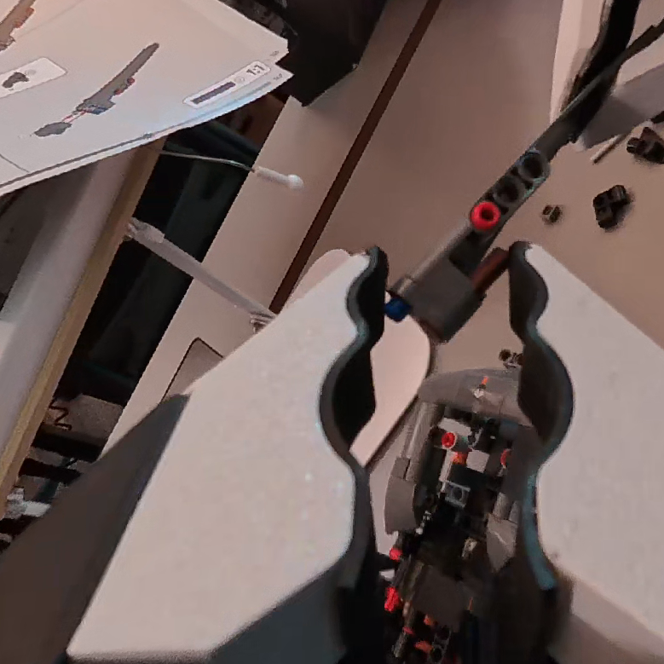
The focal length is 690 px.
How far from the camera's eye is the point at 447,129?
1.437 feet

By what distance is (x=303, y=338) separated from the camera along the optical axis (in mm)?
107

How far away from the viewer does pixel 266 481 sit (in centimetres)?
8.3

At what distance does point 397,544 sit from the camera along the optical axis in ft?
0.916

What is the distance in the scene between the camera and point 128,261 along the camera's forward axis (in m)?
1.258

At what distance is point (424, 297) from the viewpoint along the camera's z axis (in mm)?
132
